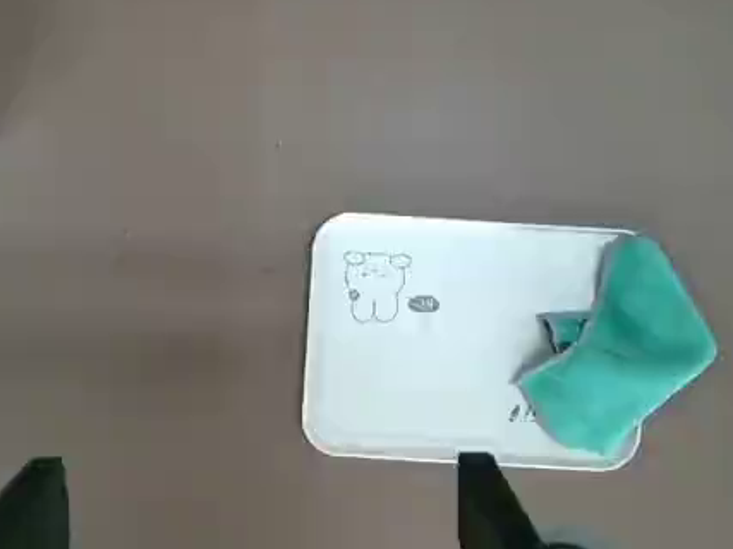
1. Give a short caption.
Folded cloth on a tray
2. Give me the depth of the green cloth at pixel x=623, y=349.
0.599 meters
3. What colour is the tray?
White
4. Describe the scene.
A white rectangular tray with rounded corners and a cartoon animal drawing sits on a plain brownish-grey surface. A crumpled teal-green cloth lies over its right side. Dark gripper fingers show at the bottom edge of the photo.
